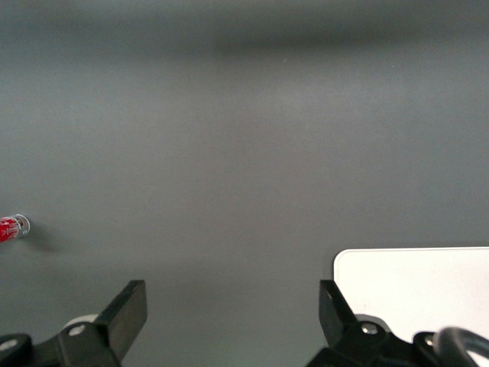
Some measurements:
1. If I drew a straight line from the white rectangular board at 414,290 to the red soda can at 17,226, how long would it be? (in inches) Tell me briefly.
Looks like 33.9 inches.
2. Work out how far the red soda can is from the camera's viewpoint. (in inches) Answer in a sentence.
That's 24.7 inches.
